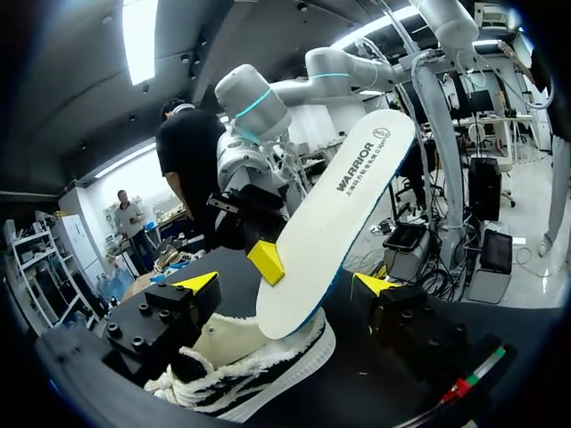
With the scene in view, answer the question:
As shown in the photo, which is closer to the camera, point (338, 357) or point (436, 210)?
point (338, 357)

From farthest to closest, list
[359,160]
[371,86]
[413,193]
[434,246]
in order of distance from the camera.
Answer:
[413,193]
[434,246]
[371,86]
[359,160]

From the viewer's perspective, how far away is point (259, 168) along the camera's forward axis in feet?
1.017

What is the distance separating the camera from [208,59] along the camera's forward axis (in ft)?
7.368

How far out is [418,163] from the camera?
1.398 m

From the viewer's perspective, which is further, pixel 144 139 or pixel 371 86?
pixel 144 139

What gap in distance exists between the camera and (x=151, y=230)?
329.6cm

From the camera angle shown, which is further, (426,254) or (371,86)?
(426,254)

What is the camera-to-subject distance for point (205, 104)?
384.4 cm

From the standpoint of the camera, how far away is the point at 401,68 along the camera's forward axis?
1.732 ft

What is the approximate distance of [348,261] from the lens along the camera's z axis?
1.487m

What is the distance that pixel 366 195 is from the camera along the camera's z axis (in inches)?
5.07

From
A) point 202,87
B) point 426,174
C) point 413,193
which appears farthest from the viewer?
point 202,87

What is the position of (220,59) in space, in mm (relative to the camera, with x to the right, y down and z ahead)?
(-1187, -2695, 2420)

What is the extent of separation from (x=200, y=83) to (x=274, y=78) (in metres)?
1.861

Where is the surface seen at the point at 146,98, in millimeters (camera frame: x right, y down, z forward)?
(-2762, -2191, 2443)

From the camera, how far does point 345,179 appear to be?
151mm

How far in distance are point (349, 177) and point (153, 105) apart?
447.7 cm

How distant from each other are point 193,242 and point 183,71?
3.234m

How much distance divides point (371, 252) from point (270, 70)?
423.9cm

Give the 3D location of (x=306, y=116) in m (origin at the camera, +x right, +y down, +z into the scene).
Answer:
(0.574, -2.790, 5.137)

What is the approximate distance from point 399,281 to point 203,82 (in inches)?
167.36

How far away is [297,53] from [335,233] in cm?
450.6
